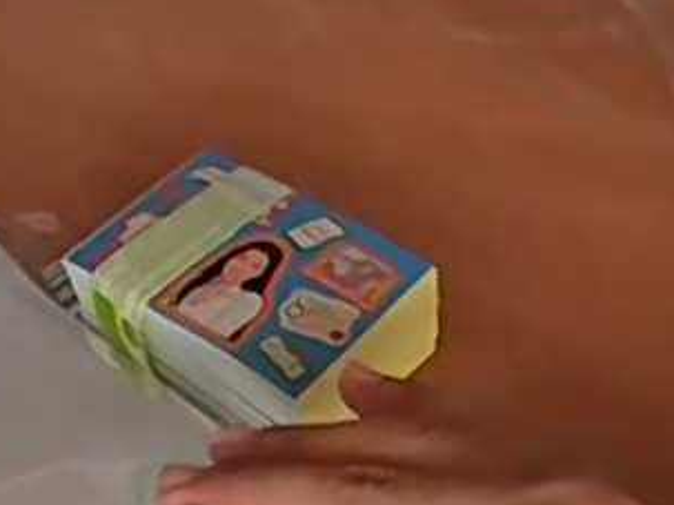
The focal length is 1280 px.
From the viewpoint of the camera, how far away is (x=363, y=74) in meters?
0.506

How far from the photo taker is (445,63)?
50.5cm

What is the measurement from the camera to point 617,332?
393mm

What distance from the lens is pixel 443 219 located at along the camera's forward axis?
1.443 feet

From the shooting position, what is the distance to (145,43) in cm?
53.9

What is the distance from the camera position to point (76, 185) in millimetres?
479

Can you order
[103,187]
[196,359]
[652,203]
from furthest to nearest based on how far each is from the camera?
1. [103,187]
2. [652,203]
3. [196,359]

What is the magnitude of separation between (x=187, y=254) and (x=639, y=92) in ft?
0.646

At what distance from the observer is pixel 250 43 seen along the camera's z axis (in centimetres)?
52.8

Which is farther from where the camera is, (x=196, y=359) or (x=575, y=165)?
(x=575, y=165)

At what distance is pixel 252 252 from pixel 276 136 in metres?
0.115

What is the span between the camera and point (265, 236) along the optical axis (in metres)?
0.383

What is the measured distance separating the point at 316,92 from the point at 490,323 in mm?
144

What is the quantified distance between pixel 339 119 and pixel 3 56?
158 mm

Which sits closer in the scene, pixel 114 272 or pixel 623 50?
pixel 114 272

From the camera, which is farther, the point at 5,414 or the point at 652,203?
the point at 652,203

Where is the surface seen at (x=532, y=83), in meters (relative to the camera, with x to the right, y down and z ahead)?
(0.076, -0.065, 0.490)

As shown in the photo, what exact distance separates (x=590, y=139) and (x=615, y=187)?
0.030 meters

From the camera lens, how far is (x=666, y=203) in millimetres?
431

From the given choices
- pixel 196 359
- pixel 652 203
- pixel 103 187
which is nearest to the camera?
pixel 196 359

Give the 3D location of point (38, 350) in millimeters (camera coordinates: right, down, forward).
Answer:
(-93, 30, 402)

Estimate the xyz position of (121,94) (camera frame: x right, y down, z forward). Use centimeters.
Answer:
(-8.6, -6.3, 51.5)

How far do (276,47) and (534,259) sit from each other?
165 mm
